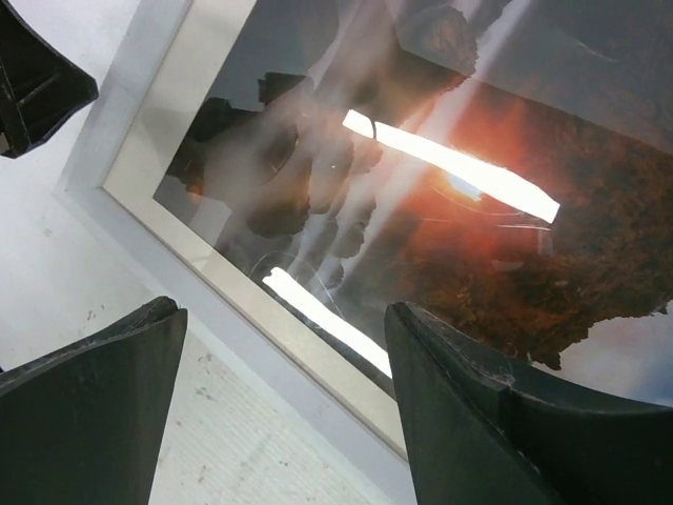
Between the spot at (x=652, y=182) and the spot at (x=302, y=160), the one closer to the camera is the spot at (x=652, y=182).
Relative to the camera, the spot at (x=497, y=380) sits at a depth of 8 centimetres.
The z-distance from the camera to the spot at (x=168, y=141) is 31 centimetres.
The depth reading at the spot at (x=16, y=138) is 21 centimetres.
